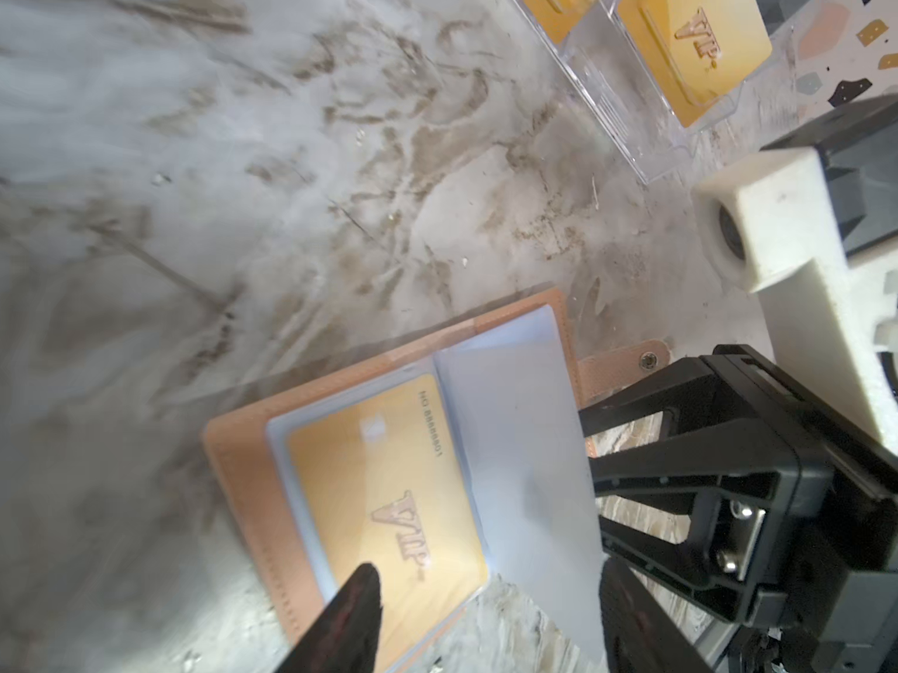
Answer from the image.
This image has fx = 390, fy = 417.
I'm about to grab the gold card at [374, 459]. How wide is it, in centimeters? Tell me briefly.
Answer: The gold card at [374, 459] is roughly 5.6 centimeters across.
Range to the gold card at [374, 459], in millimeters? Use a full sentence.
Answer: The gold card at [374, 459] is at a depth of 140 millimeters.
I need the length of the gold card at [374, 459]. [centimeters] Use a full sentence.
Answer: In the real world, the longest dimension of the gold card at [374, 459] is about 9.0 centimeters.
